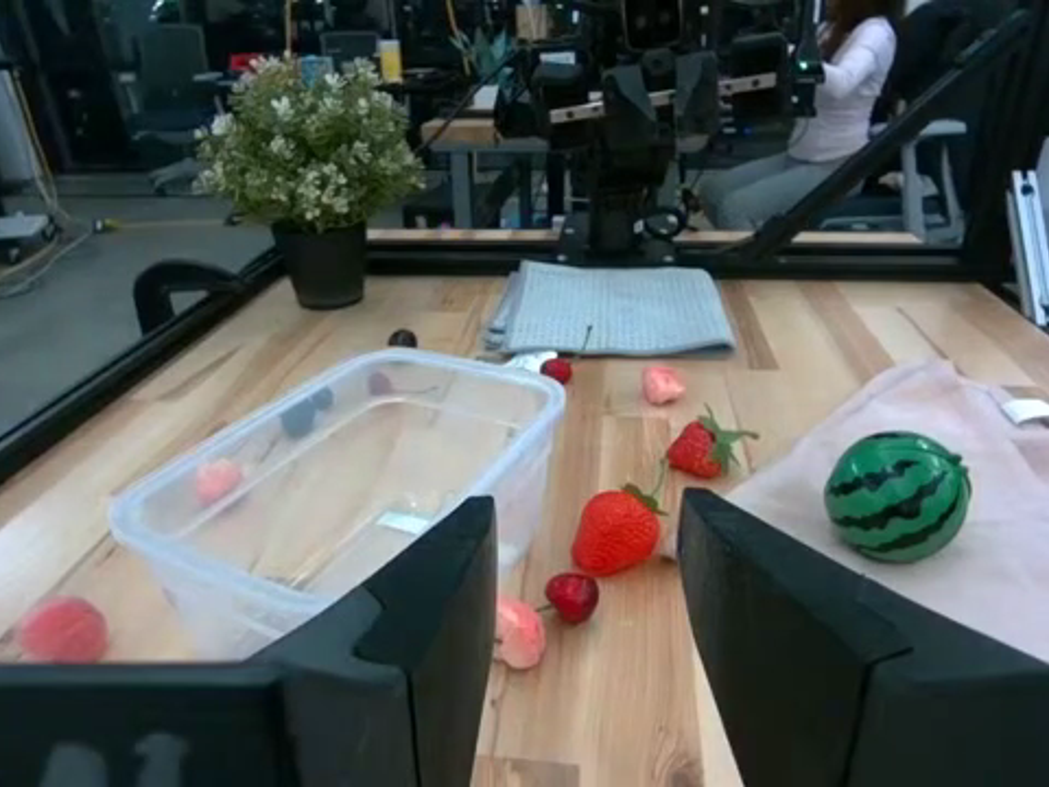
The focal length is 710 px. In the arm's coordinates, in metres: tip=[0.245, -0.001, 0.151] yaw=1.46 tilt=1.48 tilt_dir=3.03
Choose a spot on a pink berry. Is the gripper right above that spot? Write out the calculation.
Pink berry: pixel (62, 630)
Spot straight below the gripper: below the picture
Gap right in the picture ≈ -0.197 m
Gap up in the picture ≈ 0.128 m
Picture right, in the arm's axes = (cos(yaw), sin(yaw)) = (cos(1.46), sin(1.46)) = (0.111, 0.994)
Picture up, in the arm's axes = (-sin(yaw), cos(yaw)) = (-0.994, 0.111)
Move = gap right × picture right + gap up × picture up = -0.197 × (0.111, 0.994) + 0.128 × (-0.994, 0.111) = (-0.149, -0.182) m
Goal = tip + move = (0.245, -0.001) + (-0.149, -0.182) = (0.096, -0.183) m
Length of the move = √((-0.149)² + (-0.182)²) = 0.235 m
Lined up (within 0.02 m)? 0.235 ≥ 0.02, so no
